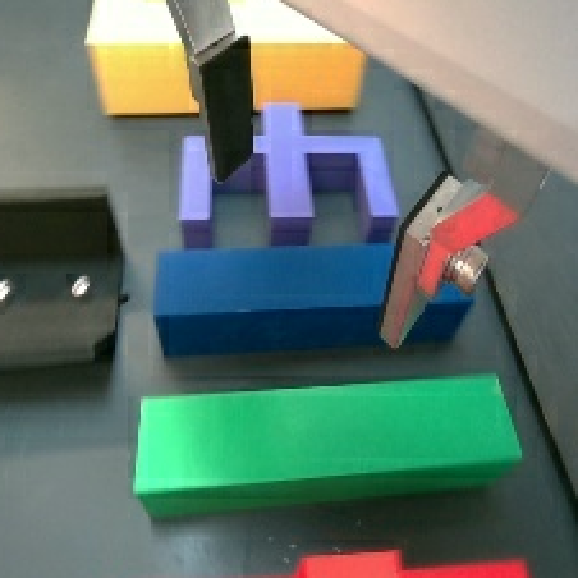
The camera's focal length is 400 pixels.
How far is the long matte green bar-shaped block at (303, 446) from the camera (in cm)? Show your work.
True size ≈ 19.7 cm
Edge pixels: (137, 458), (512, 431)
Size in pixels = sqrt((512 - 137)^2 + (458 - 431)^2) = 376 px
Depth = focal length * true size / size in pixels = 400 * 19.7 / 376 = 21.0 cm
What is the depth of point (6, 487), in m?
0.22
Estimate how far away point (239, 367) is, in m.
0.26
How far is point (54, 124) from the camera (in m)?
0.35
